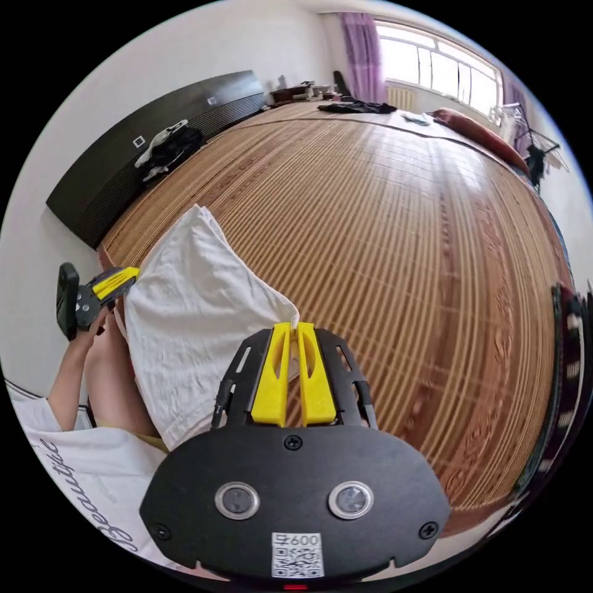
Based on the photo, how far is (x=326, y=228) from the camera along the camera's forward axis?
0.33 m

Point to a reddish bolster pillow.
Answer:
[479,132]

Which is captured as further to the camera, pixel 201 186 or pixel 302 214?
pixel 201 186

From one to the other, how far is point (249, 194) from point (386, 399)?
54.8 centimetres

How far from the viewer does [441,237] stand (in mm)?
267

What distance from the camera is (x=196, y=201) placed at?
1.554ft

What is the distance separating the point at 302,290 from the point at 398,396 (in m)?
0.22

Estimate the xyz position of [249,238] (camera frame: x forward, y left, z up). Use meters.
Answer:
(0.355, 0.102, 0.142)

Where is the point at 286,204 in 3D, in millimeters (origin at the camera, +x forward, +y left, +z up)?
(378, 24, 239)

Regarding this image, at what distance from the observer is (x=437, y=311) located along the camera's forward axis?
0.738 feet

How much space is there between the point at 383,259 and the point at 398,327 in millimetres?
119

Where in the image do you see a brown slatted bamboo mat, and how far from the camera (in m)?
[395, 247], 0.280 m

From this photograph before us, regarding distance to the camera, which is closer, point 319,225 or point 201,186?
point 319,225

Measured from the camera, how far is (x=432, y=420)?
16.5 centimetres

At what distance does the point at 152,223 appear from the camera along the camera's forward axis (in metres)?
0.50

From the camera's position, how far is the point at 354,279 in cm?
27.4

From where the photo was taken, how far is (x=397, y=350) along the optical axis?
0.22 metres

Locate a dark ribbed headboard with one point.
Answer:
(117, 164)

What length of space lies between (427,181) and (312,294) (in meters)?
0.48

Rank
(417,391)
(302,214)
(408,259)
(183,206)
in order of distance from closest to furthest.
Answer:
(417,391), (408,259), (302,214), (183,206)
